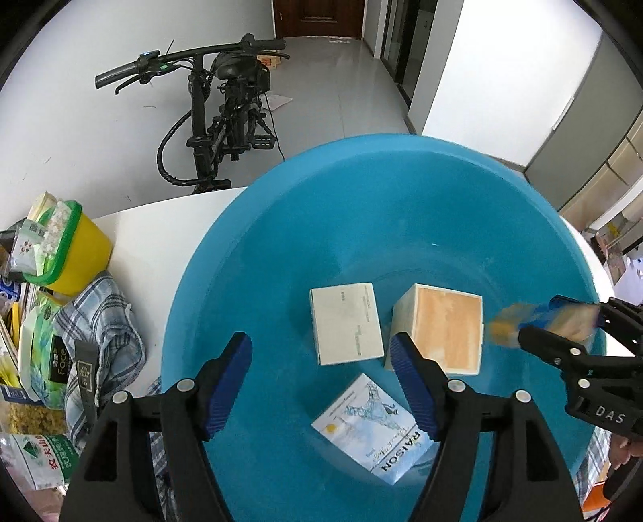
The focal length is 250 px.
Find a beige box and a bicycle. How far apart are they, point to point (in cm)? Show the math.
Beige box: pixel (347, 332), depth ≈ 15.3 cm
Bicycle: pixel (244, 115), depth ≈ 92.2 cm
Offset across the image ≈ 83.1 cm
Depth offset = 92.2 - 15.3 = 76.9 cm
Total distance = √(offset across the image² + depth offset²) = √(83.1² + 76.9²) = 113.2 cm
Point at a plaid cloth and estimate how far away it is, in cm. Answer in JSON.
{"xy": [117, 343], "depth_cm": 17.3}
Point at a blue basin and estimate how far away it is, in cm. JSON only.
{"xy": [396, 213], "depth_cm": 20.4}
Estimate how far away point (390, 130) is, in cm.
140.5
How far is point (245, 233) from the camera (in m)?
0.133
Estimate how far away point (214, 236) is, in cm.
12.8
